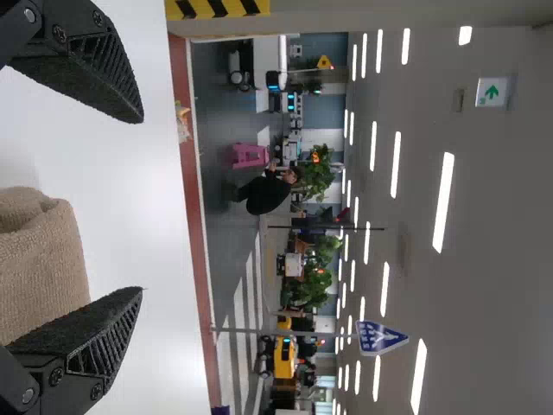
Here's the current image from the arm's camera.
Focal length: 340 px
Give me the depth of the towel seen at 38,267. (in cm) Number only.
22.1

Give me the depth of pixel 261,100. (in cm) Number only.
714.5

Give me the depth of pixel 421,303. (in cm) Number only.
509.4

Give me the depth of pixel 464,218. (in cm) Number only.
369.9

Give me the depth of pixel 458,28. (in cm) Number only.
381.1

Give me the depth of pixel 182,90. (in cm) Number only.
280.3

